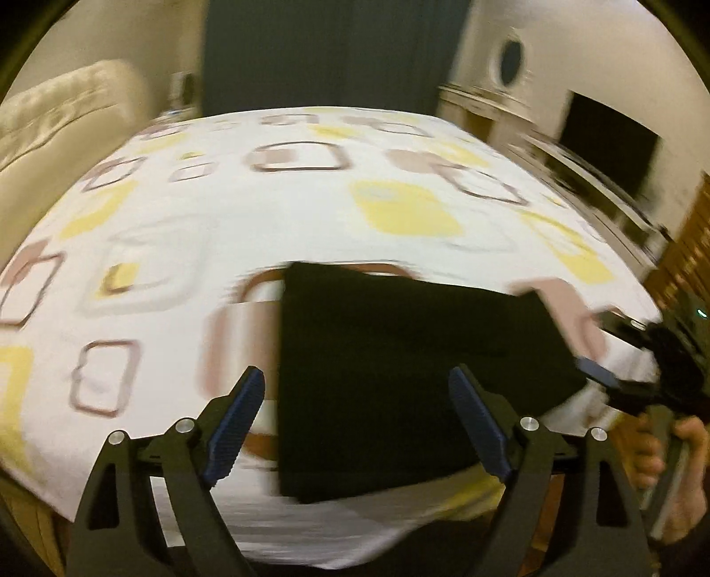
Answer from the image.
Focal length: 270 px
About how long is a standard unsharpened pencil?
It is about 19 centimetres, or 7.5 inches, long.
Say the depth of the bed at pixel [275, 214]. Roughly is fine.
427 mm.
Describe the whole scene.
This is a bedroom with a large bed whose white cover has yellow, brown and pinkish rounded squares. A black cloth is spread on the bed near the dark gripper jaws, and a hand holds a similar tool at the right. Behind the bed are a dark curtain, a pale headboard at the left, and a black screen on a light stand at the right.
Between the point at pixel [399, 368] and the spot at [190, 153], which is nearer the lens?
The point at pixel [399, 368].
Along the viewing direction, how far away is the spot at [353, 191]? Roughly is fine.
507 mm.
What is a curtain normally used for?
It is used to cover a window, blocking light and giving privacy.
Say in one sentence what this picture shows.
A dark piece of cloth lies on a bed with a patterned white cover, with gripper jaws in the foreground and another gripper held by a hand at the right.
